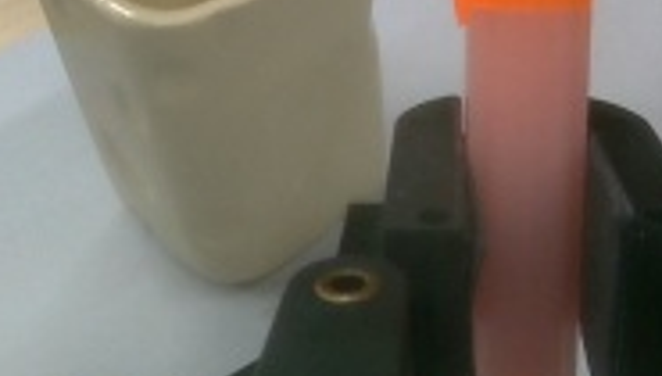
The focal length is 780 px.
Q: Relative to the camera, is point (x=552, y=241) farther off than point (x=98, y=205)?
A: no
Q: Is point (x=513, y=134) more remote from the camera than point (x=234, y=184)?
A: no
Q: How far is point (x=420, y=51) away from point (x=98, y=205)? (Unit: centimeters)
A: 15.5 centimeters
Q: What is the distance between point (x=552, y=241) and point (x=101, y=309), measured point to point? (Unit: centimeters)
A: 21.6 centimeters
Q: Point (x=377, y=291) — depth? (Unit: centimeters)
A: 7.1 centimeters
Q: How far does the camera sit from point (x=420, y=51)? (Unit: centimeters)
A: 36.1 centimeters
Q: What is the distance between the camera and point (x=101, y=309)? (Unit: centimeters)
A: 27.4 centimeters
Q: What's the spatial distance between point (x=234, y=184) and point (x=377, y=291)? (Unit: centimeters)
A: 16.7 centimeters
